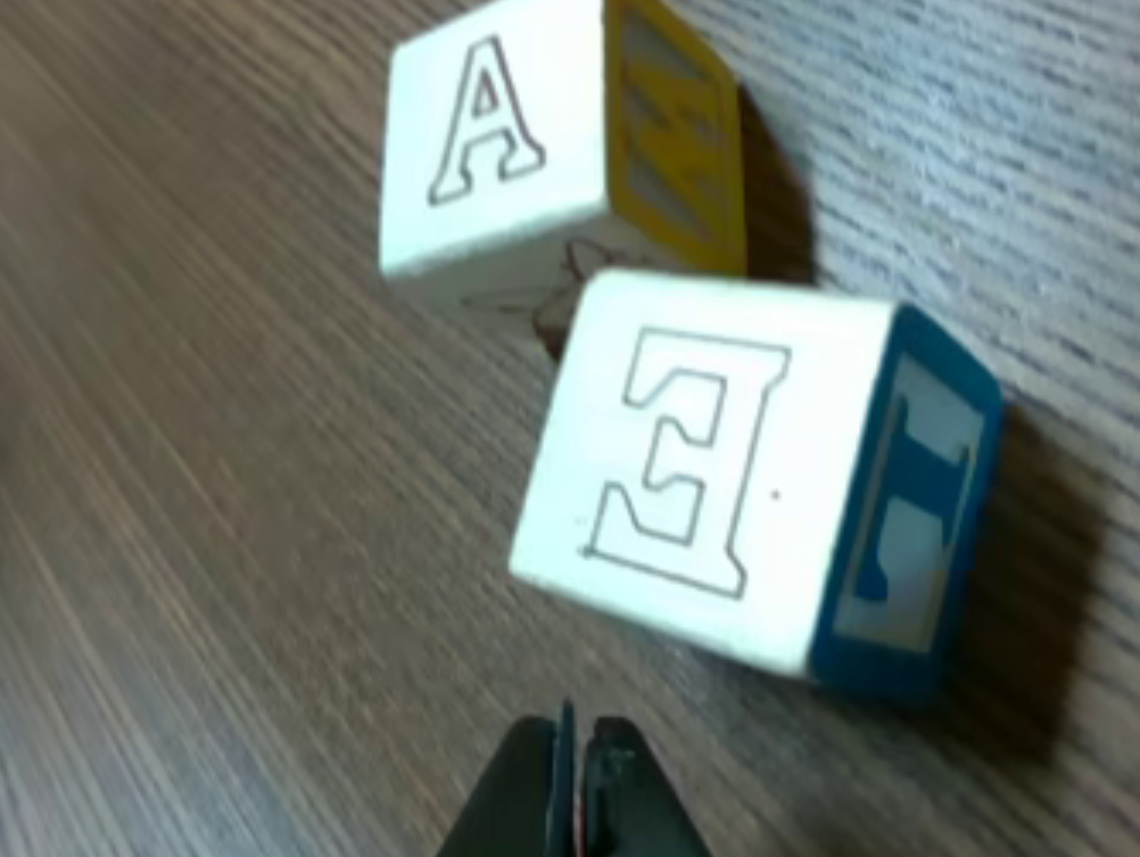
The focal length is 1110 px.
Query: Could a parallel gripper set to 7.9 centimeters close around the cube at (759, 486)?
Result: Yes.
